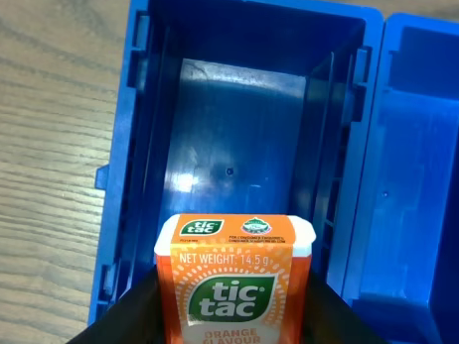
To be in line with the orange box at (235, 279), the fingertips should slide 0.3 centimeters right.
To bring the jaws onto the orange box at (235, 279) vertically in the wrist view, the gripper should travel 2.0 centimeters up.
